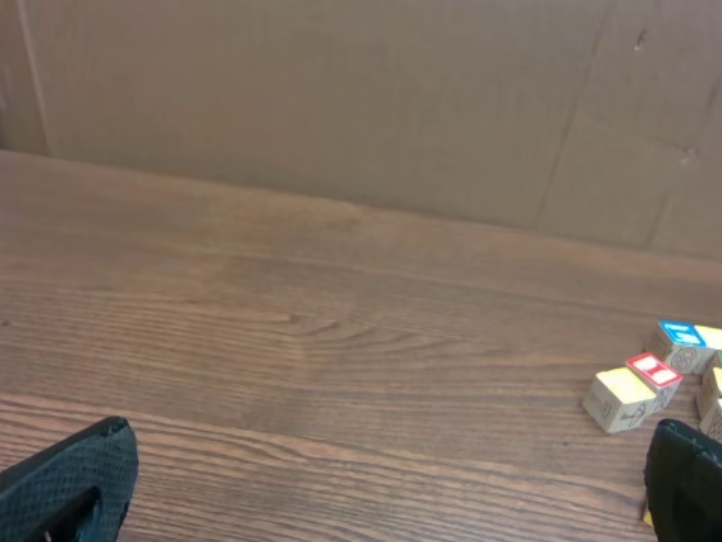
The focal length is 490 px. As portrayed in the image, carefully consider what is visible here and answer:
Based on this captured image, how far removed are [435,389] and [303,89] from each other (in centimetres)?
38.9

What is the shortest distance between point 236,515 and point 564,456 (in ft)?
0.66

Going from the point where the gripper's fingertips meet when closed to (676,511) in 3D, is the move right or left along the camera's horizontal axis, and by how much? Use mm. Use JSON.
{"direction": "right", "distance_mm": 48}

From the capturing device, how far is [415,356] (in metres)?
0.38

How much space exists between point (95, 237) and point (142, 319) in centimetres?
15.3

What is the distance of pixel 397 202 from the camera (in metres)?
0.62

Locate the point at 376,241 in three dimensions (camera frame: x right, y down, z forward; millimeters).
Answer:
(18, -32, 536)

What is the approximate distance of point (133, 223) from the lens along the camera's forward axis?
1.690 ft

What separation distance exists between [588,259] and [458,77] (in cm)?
25.7

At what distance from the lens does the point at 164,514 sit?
249mm

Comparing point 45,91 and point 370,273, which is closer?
point 370,273

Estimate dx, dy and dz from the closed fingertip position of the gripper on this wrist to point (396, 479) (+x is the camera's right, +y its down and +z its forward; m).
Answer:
(0.017, 0.085, 0.183)

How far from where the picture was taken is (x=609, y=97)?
52.5cm

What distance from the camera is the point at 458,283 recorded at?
47.6 cm

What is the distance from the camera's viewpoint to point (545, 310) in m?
0.45

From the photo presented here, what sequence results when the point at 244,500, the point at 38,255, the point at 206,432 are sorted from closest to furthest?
the point at 244,500 → the point at 206,432 → the point at 38,255

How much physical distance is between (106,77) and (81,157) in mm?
117

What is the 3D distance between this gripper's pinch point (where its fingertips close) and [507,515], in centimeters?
21.1

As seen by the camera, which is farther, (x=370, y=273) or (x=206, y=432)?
(x=370, y=273)

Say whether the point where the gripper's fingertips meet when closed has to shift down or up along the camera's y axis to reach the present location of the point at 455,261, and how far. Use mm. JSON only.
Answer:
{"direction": "up", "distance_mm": 44}

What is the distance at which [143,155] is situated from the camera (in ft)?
2.11

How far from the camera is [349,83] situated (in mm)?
558

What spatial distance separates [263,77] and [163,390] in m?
0.39

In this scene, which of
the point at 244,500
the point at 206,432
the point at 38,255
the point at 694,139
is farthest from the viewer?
the point at 694,139

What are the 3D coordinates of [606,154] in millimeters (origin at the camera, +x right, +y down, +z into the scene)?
(289, -137, 557)

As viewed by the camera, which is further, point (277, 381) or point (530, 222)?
point (530, 222)

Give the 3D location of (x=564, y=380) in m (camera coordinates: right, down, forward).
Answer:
(0.156, 0.084, 0.366)
